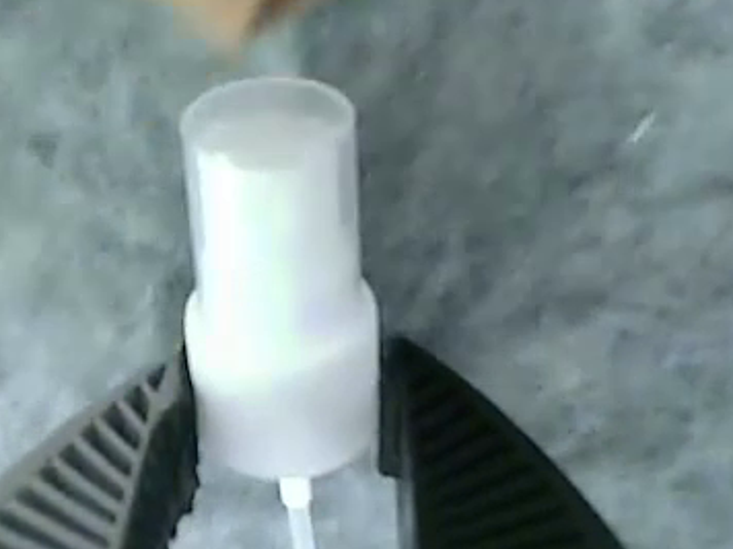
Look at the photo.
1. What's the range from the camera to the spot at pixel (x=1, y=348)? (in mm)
119 mm
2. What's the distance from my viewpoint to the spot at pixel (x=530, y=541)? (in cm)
9.3 cm
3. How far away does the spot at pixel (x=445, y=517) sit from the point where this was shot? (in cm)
9.7 cm
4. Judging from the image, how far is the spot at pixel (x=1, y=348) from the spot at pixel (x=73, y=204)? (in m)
0.022 m
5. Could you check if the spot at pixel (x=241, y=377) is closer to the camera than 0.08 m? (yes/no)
no
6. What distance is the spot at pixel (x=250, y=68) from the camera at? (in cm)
10.9 cm
